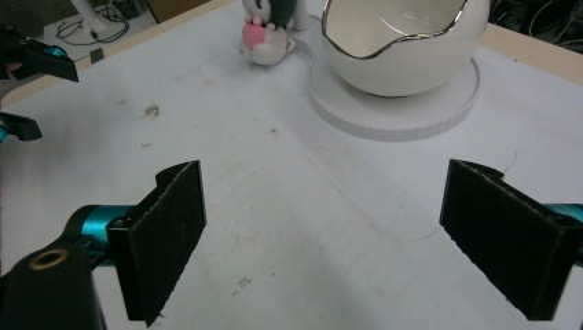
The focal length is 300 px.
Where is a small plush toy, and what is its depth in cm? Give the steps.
Position in the image: (264, 47)
Endpoints: (243, 30), (286, 32)
Size in pixels = √((286 - 243)² + (32 - 30)²) = 43 px
Physical size ≈ 4.8 cm
Distance from the camera = focal length · physical size / size in pixels = 300 · 4.8 / 43 = 33.5 cm
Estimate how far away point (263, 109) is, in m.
0.32
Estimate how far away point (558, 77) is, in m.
0.28
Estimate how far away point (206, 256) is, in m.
0.22
